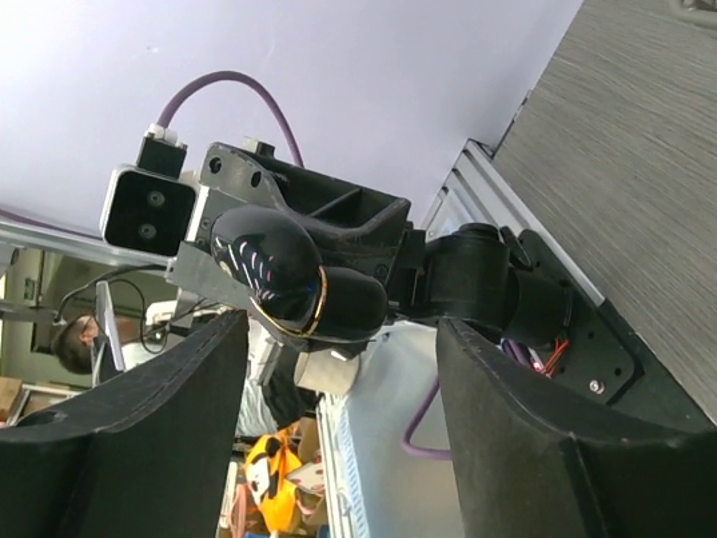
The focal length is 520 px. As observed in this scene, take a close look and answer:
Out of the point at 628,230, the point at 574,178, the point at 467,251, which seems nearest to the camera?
the point at 467,251

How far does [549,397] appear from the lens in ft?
0.287

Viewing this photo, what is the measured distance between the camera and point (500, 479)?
0.086m

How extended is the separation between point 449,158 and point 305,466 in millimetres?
2154

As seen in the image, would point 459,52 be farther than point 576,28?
Yes

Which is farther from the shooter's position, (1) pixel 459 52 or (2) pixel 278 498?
(2) pixel 278 498

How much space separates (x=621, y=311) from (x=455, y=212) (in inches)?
12.11

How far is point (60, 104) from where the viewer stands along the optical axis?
59.4cm

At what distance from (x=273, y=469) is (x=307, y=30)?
257.1cm

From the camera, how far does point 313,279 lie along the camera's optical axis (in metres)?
0.140

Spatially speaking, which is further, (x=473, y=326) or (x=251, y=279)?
(x=473, y=326)

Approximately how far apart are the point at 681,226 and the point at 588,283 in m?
0.089

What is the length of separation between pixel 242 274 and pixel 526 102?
1.777 ft

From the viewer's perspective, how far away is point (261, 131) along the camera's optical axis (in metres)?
0.647

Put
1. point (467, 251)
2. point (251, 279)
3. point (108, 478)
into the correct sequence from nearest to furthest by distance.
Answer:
1. point (108, 478)
2. point (251, 279)
3. point (467, 251)

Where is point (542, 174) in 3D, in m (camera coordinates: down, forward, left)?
(-0.098, 0.541, -0.190)

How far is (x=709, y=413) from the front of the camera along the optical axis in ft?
1.082

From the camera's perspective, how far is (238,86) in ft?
2.011

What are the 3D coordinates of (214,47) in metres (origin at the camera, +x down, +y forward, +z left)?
(-0.251, 0.584, 0.163)

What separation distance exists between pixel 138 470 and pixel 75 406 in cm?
1.7

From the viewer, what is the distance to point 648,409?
36.8 cm

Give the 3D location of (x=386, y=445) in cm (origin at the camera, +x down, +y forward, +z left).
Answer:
(24.1, 71.5, -3.8)

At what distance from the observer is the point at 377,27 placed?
598mm
